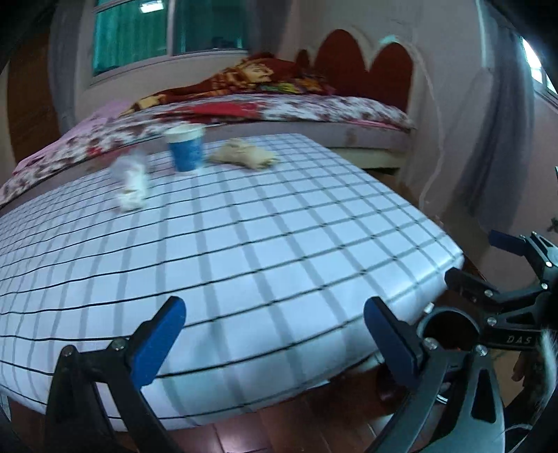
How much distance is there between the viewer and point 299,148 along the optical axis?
45.6cm

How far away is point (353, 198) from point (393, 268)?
5.29 inches

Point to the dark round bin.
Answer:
[450,328]

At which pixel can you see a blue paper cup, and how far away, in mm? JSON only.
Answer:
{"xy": [185, 148], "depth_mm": 312}

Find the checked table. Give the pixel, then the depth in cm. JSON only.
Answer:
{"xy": [265, 244], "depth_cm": 21.9}

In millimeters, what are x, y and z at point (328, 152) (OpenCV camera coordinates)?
(123, -191, 441)

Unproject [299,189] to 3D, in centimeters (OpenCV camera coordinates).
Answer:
(3.9, -7.3, 30.9)

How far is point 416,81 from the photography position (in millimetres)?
639

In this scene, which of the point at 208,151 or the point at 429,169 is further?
the point at 429,169

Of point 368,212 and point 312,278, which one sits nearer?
point 312,278

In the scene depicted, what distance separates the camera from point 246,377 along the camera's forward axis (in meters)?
0.124

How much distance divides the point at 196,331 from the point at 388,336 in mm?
130

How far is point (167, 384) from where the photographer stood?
0.362ft

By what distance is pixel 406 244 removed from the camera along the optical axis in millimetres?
217

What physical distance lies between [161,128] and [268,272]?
1.788 feet

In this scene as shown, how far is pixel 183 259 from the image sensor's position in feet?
0.658

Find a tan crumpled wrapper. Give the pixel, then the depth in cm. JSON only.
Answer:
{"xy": [244, 155], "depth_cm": 34.7}

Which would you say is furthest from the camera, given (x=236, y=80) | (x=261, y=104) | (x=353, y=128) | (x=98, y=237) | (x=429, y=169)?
(x=236, y=80)

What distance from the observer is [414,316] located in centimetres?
17.4

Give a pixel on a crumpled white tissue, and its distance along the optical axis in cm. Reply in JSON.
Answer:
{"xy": [133, 181], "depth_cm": 27.1}

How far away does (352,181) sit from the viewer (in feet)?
1.099

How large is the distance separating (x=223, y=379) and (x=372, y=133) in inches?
36.56
